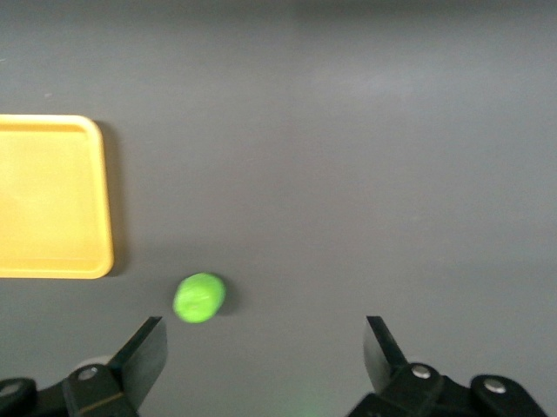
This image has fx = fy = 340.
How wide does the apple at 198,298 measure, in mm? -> Looks like 78 millimetres.
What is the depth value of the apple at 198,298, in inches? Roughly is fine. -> About 21 inches from the camera.
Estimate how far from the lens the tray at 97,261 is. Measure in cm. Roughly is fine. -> Somewhere near 58 centimetres.
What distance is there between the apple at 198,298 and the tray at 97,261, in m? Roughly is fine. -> Just about 0.21 metres.
